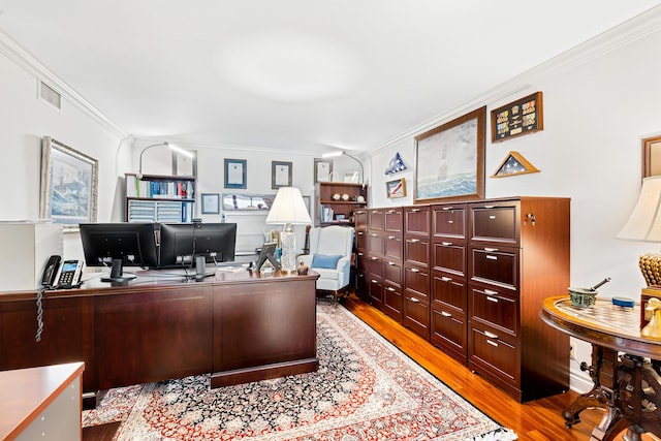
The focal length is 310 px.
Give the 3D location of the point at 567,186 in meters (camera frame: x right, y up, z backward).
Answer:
(1.81, 0.26, -2.36)

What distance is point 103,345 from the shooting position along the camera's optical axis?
2.11 m

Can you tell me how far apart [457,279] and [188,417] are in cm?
231

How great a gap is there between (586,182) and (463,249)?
0.99m

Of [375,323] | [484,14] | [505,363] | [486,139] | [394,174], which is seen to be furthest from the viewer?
[394,174]

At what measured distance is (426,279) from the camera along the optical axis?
3.21 metres

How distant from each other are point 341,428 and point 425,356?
128 cm

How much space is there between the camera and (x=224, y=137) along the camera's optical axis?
4645 millimetres

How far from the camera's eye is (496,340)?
2379 millimetres

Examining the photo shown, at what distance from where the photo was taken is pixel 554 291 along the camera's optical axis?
231 centimetres

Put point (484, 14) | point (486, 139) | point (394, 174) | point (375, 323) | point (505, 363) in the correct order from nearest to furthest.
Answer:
1. point (484, 14)
2. point (505, 363)
3. point (486, 139)
4. point (375, 323)
5. point (394, 174)

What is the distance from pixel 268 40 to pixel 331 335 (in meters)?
2.78

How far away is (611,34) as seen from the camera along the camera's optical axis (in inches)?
78.7

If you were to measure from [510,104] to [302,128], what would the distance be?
8.09ft

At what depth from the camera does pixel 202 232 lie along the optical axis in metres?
2.44

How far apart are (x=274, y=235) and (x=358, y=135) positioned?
6.32 feet

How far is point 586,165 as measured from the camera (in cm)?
223

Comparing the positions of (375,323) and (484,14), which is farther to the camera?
(375,323)

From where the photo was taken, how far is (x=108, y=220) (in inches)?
164

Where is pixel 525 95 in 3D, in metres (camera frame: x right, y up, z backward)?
(1.68, 1.08, -2.67)

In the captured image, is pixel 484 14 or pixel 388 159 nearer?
pixel 484 14

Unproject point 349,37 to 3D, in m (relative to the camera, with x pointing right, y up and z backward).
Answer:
(0.13, 1.25, -2.11)

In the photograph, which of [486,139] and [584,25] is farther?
[486,139]
